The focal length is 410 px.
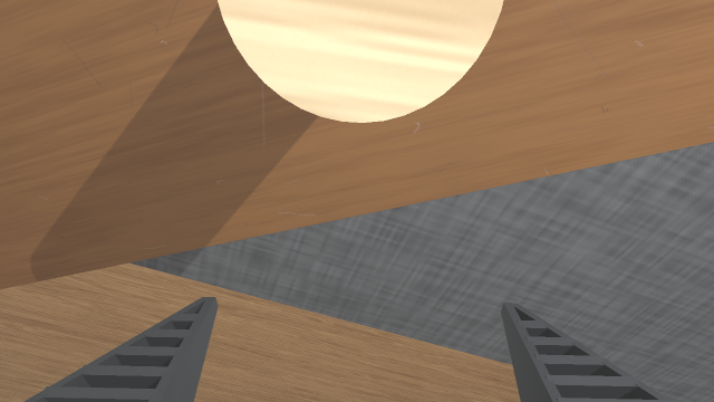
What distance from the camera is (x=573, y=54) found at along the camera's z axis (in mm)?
156

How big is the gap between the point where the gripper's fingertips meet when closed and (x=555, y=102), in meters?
0.116

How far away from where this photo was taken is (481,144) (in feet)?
0.594

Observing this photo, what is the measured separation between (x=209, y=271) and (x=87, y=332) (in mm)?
1919

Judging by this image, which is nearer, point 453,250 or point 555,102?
point 555,102

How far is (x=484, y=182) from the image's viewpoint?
193 mm

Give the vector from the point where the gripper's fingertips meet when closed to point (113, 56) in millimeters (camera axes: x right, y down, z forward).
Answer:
(-99, -92, 32)

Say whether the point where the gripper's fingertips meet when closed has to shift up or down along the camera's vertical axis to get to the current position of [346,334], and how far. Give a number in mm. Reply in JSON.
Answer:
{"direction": "down", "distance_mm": 517}

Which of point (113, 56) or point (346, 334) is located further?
point (346, 334)

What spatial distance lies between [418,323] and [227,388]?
201.9 centimetres

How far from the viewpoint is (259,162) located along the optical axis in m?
0.191

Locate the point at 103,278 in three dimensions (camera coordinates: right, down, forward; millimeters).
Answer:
(-958, 293, 1533)

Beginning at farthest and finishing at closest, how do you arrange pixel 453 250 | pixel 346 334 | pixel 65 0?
1. pixel 346 334
2. pixel 453 250
3. pixel 65 0

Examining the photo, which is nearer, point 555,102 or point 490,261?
point 555,102

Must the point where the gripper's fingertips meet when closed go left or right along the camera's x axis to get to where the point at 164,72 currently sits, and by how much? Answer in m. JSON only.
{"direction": "left", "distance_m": 0.080}

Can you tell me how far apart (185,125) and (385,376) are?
1882 millimetres

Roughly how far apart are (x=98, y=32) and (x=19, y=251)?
0.153 m

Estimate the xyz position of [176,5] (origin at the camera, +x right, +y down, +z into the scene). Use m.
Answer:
(-0.067, -0.073, 0.152)

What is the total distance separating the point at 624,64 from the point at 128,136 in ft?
0.694

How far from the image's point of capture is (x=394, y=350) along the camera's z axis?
68.02 inches

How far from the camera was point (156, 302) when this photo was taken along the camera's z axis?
63.09 inches

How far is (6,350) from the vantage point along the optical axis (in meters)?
1.854

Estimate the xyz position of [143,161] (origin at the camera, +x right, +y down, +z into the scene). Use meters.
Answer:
(-0.102, -0.019, 0.194)

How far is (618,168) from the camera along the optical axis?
0.186m

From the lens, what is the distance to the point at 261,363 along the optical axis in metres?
1.831

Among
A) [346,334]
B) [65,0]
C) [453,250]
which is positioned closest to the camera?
[65,0]

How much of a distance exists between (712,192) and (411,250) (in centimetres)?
14.4
